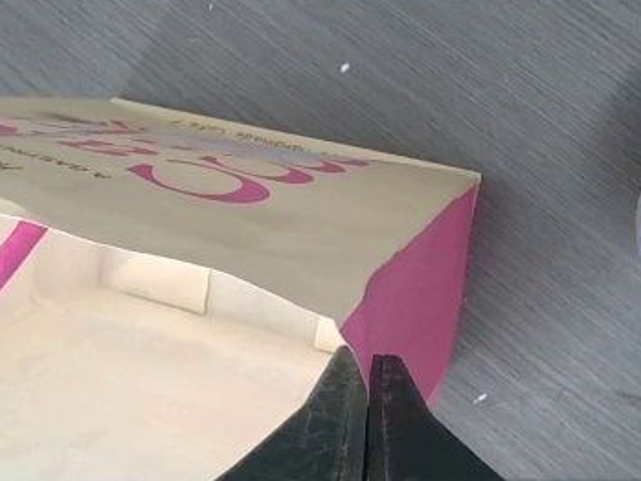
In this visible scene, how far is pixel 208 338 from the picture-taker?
14.76 inches

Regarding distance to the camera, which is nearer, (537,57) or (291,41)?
(537,57)

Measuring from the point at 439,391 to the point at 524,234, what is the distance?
96 mm

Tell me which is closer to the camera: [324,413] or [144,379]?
[324,413]

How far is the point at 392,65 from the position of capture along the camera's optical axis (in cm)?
36.6

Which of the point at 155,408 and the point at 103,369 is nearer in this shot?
the point at 155,408

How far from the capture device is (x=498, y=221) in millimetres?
358

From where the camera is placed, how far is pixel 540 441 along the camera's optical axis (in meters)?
0.365

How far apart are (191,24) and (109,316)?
0.532ft

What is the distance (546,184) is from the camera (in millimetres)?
349

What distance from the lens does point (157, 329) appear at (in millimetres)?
382

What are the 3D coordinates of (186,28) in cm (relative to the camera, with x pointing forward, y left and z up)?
(39.9, 7.1, 11.3)

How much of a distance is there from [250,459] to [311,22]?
12.59 inches

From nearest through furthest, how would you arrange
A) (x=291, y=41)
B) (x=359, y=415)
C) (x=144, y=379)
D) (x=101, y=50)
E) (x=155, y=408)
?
(x=359, y=415)
(x=155, y=408)
(x=144, y=379)
(x=291, y=41)
(x=101, y=50)

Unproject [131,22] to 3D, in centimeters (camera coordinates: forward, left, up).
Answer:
(40.8, 10.3, 11.8)

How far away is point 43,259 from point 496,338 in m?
0.241

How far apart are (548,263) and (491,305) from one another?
0.119 ft

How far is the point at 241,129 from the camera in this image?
0.390 metres

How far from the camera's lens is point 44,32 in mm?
426

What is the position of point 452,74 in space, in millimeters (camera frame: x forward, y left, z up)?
(357, -66, 82)

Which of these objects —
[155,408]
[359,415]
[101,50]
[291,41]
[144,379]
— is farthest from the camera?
[101,50]

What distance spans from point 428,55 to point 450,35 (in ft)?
0.047

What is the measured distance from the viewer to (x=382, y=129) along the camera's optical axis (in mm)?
371
